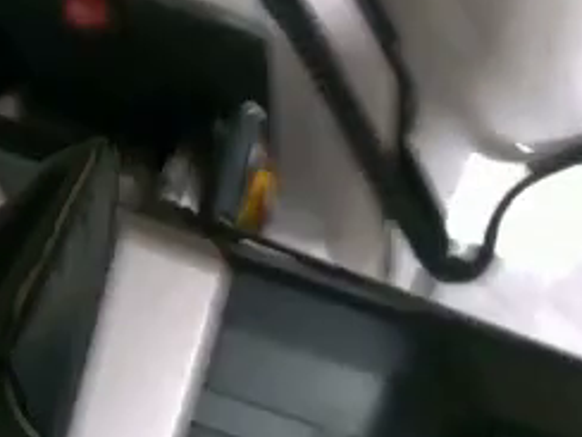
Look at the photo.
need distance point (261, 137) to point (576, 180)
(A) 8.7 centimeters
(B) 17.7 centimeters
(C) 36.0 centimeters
(C)
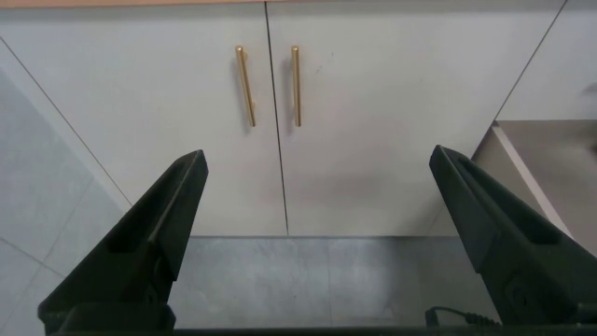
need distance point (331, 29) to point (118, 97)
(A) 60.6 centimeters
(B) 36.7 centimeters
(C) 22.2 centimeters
(B)
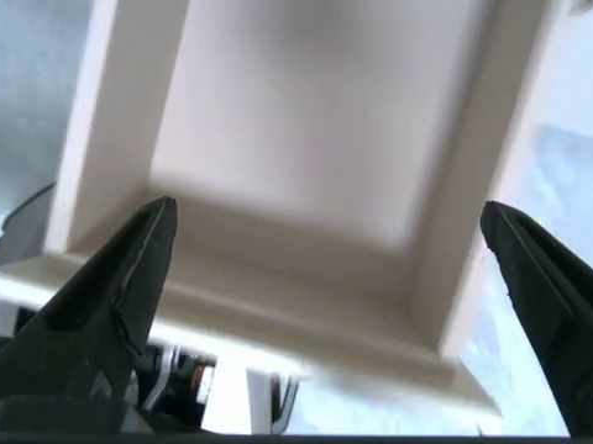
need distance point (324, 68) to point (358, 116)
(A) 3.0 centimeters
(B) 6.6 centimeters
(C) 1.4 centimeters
(B)
